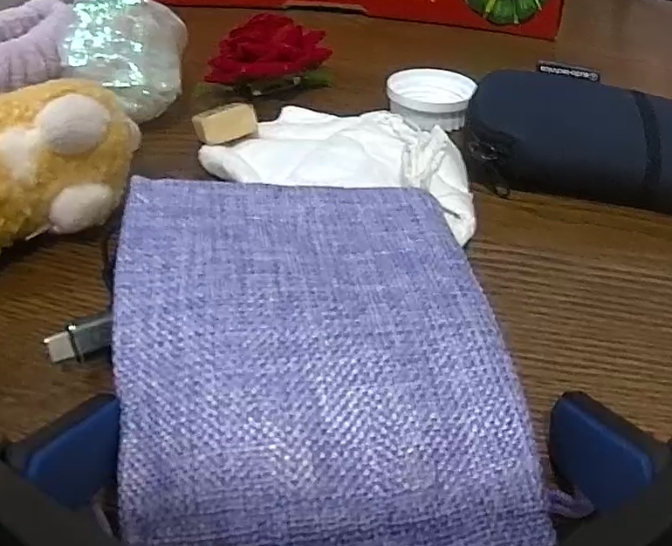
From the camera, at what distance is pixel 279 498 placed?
4.92 inches

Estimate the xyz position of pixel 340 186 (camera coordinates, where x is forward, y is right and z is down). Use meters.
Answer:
(0.230, 0.002, -0.031)

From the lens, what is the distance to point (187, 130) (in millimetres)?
287

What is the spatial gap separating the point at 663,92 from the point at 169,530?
35.1cm

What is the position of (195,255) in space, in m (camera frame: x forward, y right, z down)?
(0.168, -0.037, -0.005)

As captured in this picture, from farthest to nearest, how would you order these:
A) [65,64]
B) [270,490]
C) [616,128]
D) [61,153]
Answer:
[65,64] > [616,128] > [61,153] > [270,490]

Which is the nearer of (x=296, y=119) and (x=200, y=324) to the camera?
(x=200, y=324)

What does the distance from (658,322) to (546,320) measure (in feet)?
0.13

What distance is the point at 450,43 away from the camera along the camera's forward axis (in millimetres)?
385

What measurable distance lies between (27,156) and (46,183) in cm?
1.2

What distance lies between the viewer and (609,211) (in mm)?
236

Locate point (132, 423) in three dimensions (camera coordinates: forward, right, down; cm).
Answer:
(13.4, -4.4, 3.3)

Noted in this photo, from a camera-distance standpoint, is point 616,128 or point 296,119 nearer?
point 616,128

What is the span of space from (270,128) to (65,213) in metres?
0.10

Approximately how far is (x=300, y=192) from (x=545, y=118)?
10.3 cm

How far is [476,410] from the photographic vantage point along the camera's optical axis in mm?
140

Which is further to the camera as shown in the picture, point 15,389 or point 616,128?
point 616,128

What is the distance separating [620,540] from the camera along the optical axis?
0.06 meters

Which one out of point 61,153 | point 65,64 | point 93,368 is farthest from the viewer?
point 65,64

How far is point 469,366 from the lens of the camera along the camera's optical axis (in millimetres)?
150

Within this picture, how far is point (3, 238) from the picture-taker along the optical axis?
0.20 metres

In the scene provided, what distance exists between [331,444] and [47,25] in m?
0.25

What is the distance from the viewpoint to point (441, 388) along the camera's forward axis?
14.4 cm
